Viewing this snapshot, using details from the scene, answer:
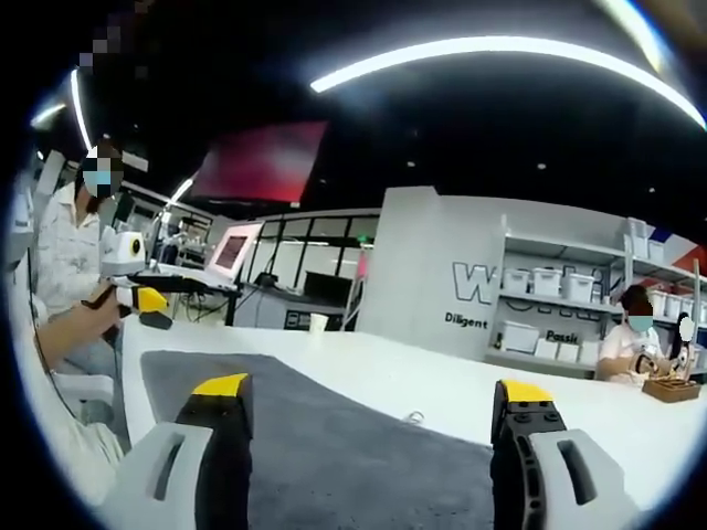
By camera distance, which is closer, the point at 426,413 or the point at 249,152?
the point at 426,413

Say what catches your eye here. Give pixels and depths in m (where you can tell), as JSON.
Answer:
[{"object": "red panel", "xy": [260, 160], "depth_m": 0.724}, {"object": "small wooden box", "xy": [671, 389]}]

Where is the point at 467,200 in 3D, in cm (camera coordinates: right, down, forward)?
(136.9, -104.1, 288.1)

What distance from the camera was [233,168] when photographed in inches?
29.22

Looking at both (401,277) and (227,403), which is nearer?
(227,403)

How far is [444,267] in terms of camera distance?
2867 millimetres

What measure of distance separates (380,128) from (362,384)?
261.1 centimetres

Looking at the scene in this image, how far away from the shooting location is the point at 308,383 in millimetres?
414

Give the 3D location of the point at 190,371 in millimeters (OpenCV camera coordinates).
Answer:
(-296, 159, 282)

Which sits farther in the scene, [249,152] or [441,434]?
[249,152]

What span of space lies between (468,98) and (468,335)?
2564 mm

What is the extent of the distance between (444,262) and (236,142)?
2.64 meters

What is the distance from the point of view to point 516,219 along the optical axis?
2.51m

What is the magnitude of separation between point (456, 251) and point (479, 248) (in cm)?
30.7

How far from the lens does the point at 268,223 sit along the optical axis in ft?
19.36

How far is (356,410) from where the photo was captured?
0.35 metres

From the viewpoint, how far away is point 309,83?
4.674 feet

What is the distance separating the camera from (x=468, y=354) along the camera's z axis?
250.0cm
